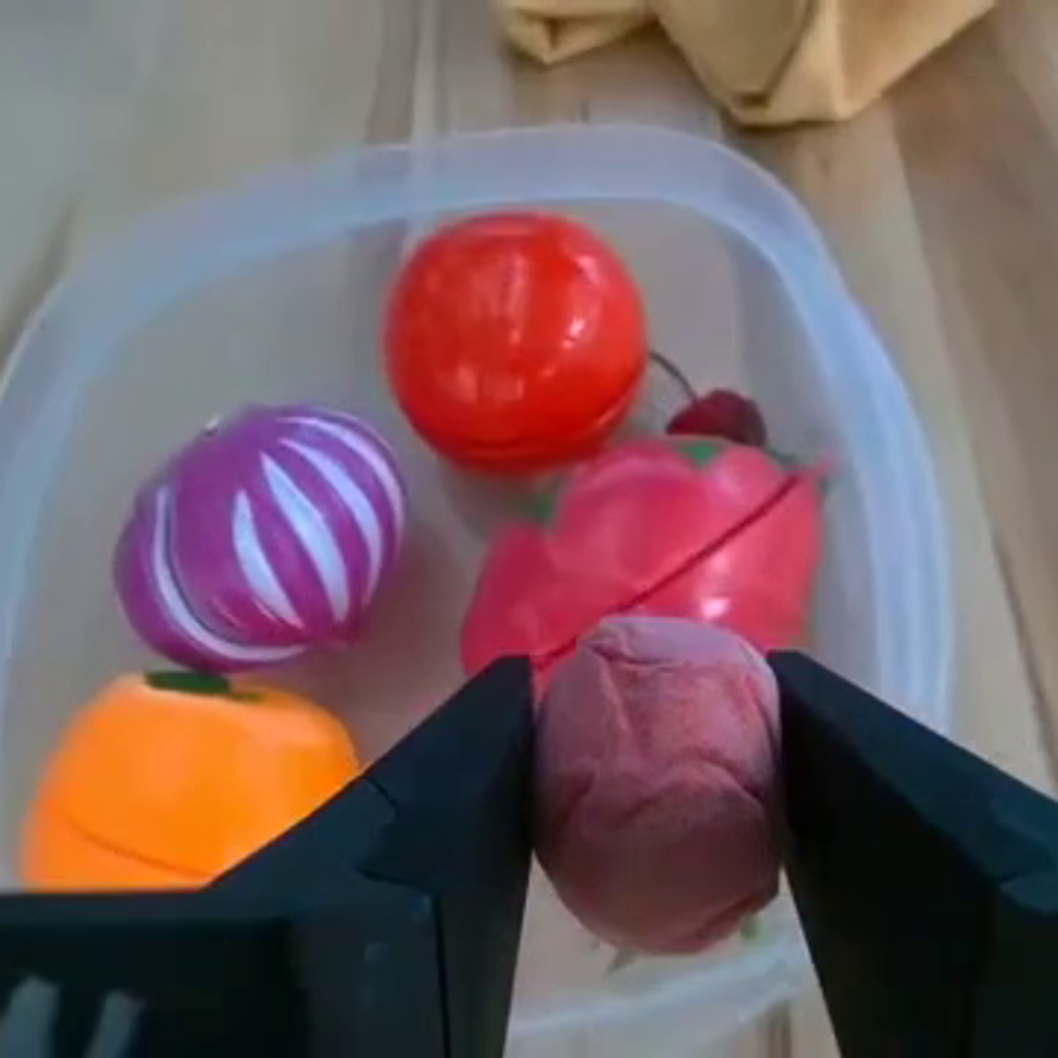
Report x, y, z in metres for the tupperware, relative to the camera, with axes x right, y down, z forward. (-0.094, -0.057, 0.254)
